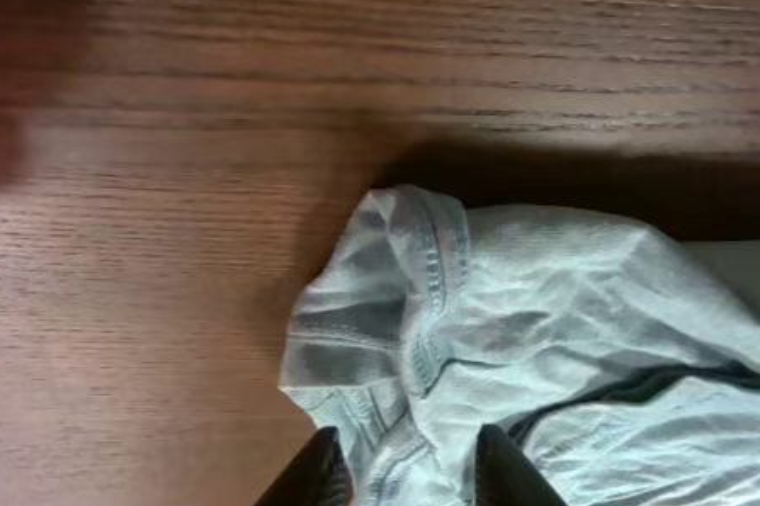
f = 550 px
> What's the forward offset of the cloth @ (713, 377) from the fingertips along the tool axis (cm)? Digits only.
5.5
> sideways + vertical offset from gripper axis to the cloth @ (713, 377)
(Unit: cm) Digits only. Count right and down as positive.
[8.6, 2.7]
